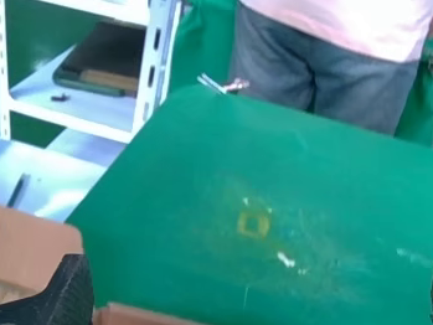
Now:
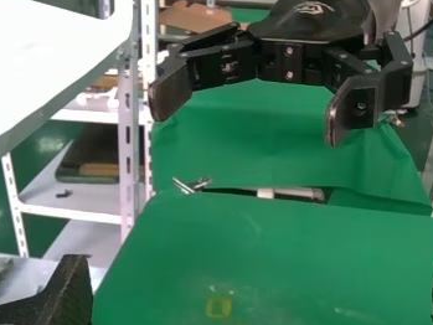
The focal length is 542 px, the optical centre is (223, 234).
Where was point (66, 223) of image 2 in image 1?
[61, 131]
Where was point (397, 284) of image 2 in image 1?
out of view
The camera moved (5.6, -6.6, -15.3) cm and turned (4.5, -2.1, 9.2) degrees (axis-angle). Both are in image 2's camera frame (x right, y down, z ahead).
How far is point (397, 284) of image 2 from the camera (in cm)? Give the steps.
In image 1: out of view, so can't triangulate
Depth ≈ 73.2 cm
